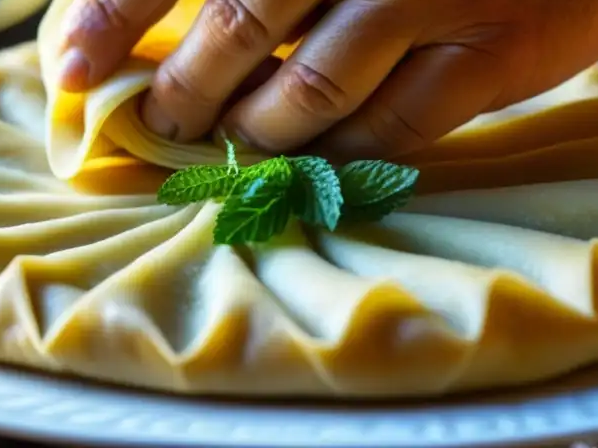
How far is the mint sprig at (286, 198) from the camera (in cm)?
52.4
